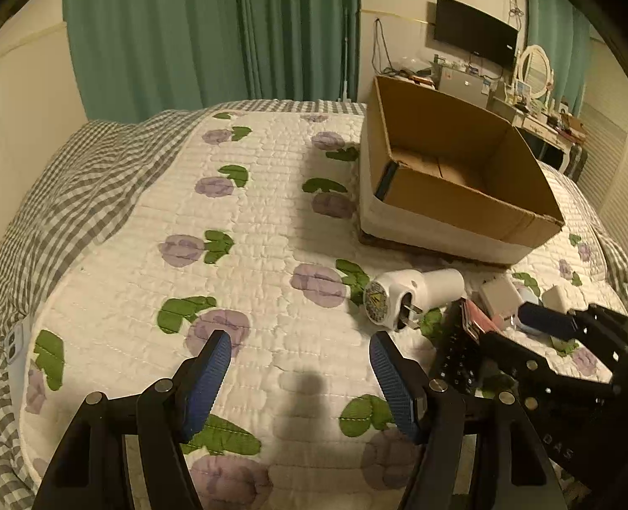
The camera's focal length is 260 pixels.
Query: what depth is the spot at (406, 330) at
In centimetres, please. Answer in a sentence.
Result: Looking through the camera, the spot at (406, 330) is about 19.3 centimetres away.
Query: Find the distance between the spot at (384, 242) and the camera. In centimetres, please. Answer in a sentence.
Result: The camera sees the spot at (384, 242) at a depth of 25.6 centimetres.
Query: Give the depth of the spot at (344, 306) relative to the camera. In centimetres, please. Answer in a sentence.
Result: In camera coordinates, the spot at (344, 306) has a depth of 20.1 centimetres.
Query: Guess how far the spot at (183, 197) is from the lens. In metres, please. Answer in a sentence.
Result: The distance between the lens and the spot at (183, 197) is 0.262 metres.
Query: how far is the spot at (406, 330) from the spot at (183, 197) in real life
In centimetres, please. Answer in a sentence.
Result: Measured point to point, the spot at (183, 197) and the spot at (406, 330) are 26.6 centimetres apart.
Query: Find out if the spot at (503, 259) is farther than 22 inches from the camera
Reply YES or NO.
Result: NO
